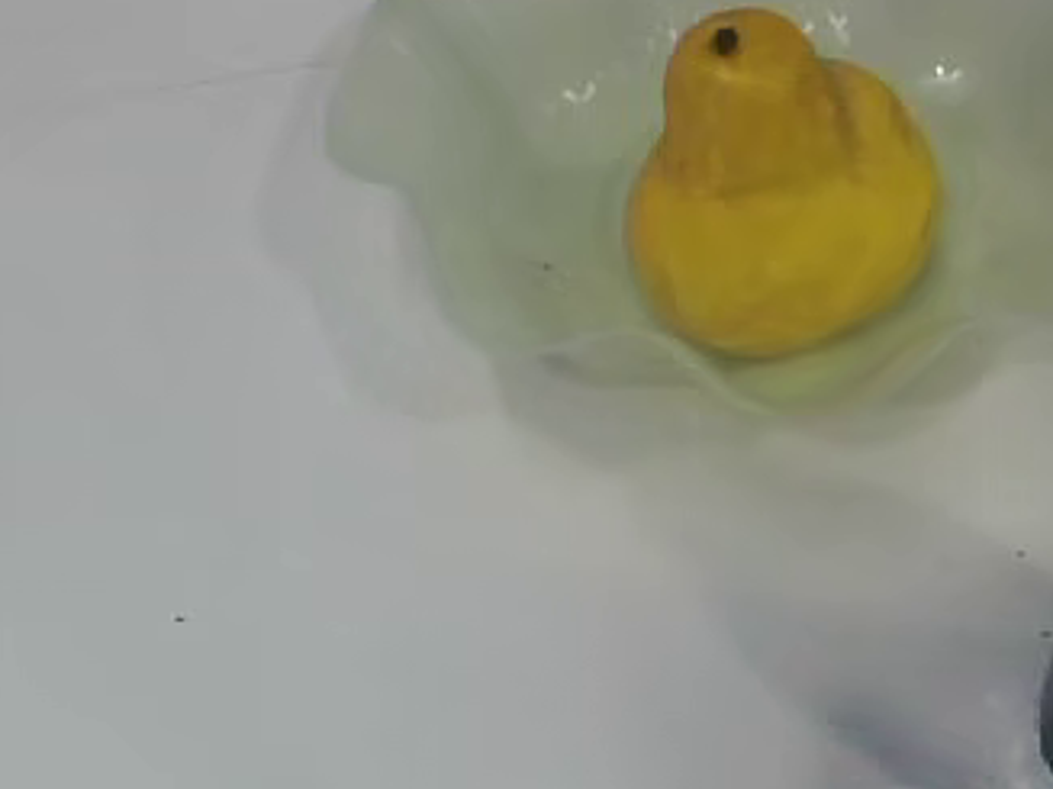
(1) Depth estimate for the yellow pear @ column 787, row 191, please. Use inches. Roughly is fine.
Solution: 14 in, roughly.
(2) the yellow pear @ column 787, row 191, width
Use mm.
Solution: Somewhere near 67 mm.
